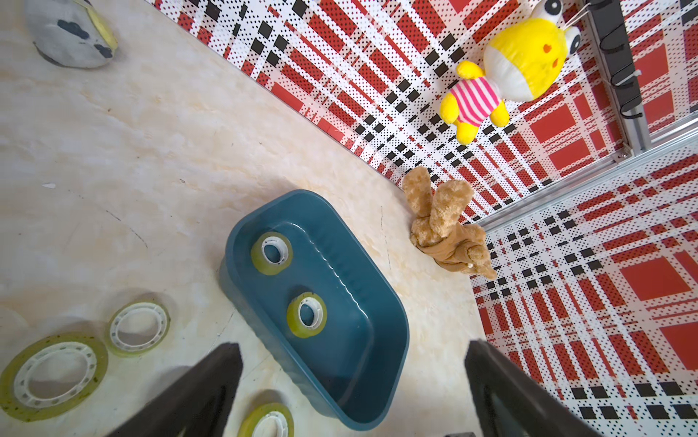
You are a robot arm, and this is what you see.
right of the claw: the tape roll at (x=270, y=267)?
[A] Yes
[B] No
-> B
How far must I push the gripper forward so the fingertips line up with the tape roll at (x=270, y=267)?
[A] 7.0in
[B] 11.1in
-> A
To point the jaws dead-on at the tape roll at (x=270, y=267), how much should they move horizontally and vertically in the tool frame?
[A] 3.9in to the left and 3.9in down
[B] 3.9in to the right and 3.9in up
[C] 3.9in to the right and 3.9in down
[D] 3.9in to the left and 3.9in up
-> A
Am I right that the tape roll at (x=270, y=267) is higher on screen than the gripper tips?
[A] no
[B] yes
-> B
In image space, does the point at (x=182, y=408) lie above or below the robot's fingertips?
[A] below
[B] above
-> A
